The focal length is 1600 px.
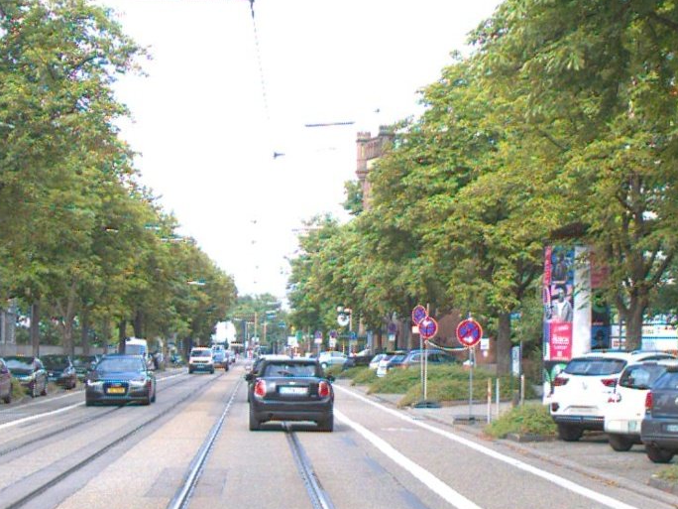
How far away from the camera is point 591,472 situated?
874 inches

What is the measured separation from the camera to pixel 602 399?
28.8 meters

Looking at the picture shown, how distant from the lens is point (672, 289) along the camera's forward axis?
4158 cm

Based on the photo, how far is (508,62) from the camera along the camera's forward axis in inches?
919

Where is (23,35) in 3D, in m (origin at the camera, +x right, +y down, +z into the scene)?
(-8.51, -5.61, 43.33)

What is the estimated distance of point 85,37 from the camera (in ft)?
142

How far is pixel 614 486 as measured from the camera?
64.4 ft

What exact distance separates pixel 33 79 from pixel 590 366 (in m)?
20.4

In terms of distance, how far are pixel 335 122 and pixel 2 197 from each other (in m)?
13.4

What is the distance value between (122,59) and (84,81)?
1821 mm

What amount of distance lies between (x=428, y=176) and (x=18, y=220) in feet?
42.3

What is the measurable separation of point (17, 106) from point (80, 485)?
24.5 metres

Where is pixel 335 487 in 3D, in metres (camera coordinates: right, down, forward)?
(-0.04, 2.56, 18.33)

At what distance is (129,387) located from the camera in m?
46.5

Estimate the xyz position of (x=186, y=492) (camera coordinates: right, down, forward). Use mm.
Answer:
(-1682, 2502, 17565)

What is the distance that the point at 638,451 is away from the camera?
2610 centimetres

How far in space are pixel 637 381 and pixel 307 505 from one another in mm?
11776

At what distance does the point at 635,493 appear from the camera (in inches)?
741
